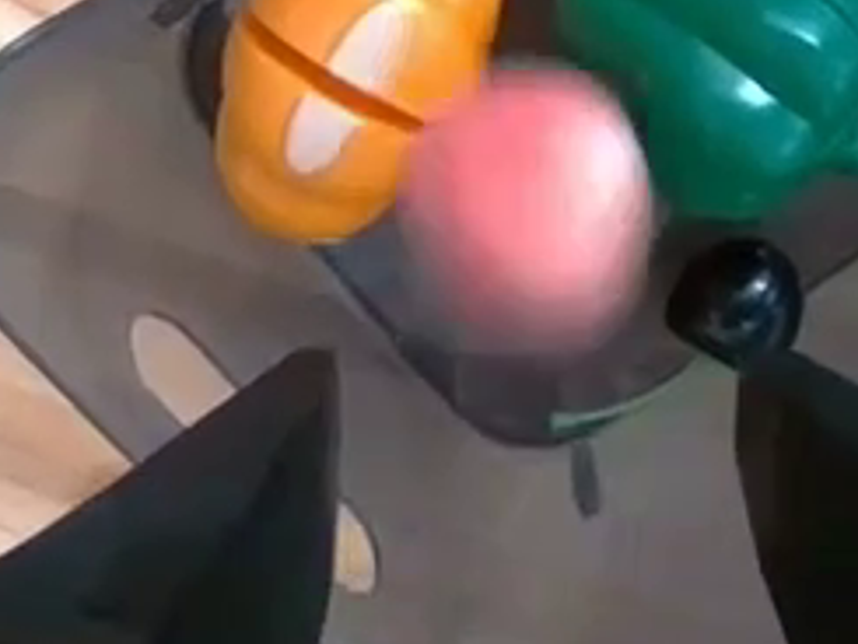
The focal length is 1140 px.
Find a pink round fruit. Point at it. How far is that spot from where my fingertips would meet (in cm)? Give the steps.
Where the fingertips would meet: pixel (557, 390), depth ≈ 10.9 cm
Pink round fruit: pixel (530, 176), depth ≈ 17.4 cm
Forward = object depth - fingertip depth = 17.4 - 10.9 = 6.5 cm
Right of the fingertips ≈ 0.2 cm
Down from the fingertips ≈ -2.2 cm
Straight-line distance = sqrt(forward^2 + right^2 + down^2) = sqrt(6.5^2 + 0.2^2 + (-2.2)^2) = 6.9 cm
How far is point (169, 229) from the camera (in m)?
0.232
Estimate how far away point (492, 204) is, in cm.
17.5
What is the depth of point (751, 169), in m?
0.174
